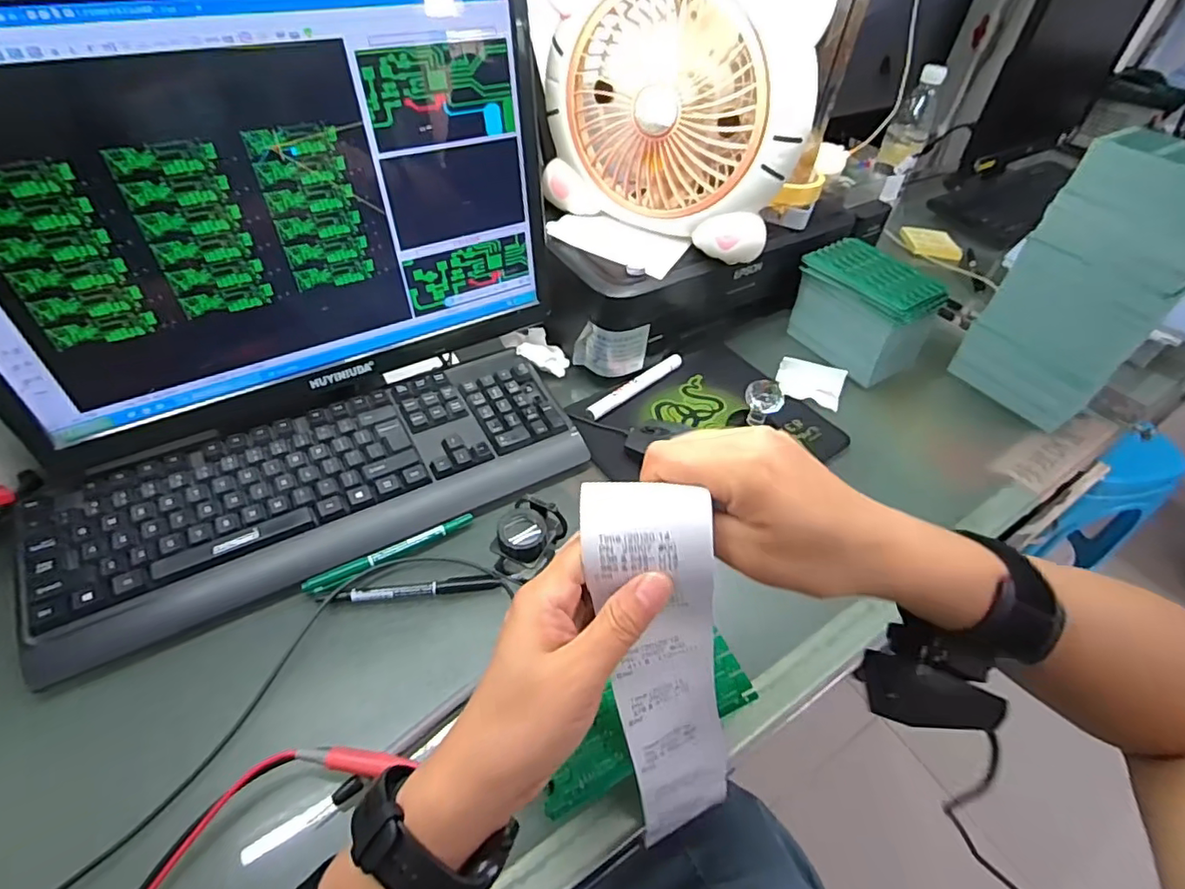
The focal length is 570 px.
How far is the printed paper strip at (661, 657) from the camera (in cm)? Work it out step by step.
Edge pixels: (641, 482), (661, 840)
True size ≈ 19.0 cm
Size in pixels = √((661 - 641)² + (840 - 482)²) = 359 px
Distance from the camera = focal length · true size / size in pixels = 570 · 19.0 / 359 = 30.2 cm
